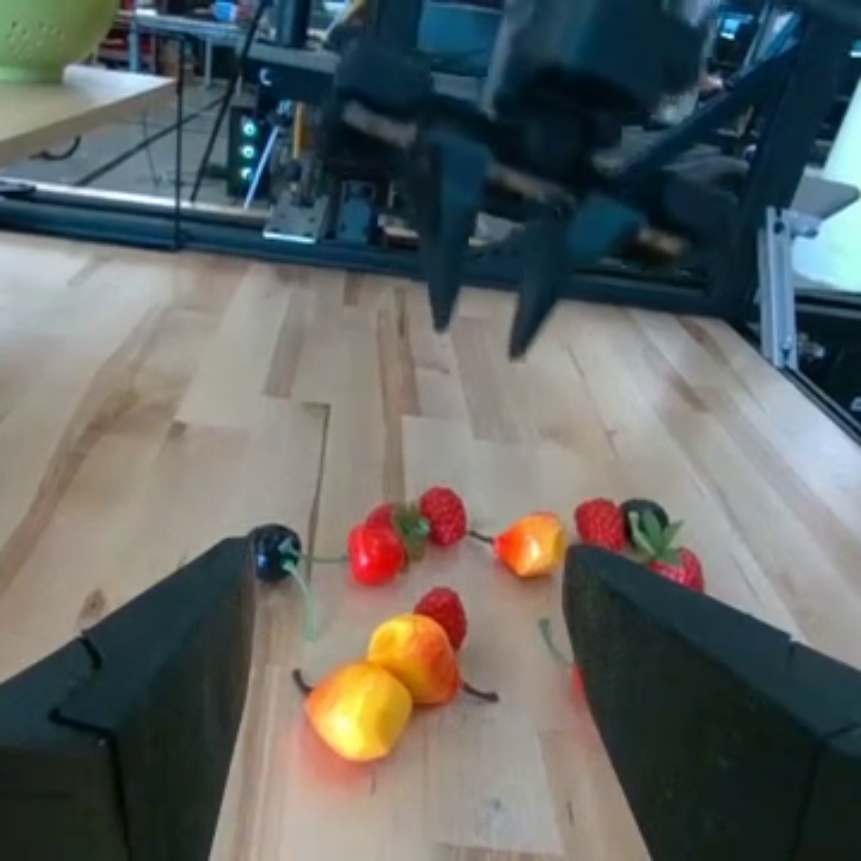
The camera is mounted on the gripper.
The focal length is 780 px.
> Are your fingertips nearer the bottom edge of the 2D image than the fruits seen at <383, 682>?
no
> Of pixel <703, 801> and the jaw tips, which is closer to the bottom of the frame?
pixel <703, 801>
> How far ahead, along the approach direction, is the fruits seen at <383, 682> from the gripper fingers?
12.0 cm
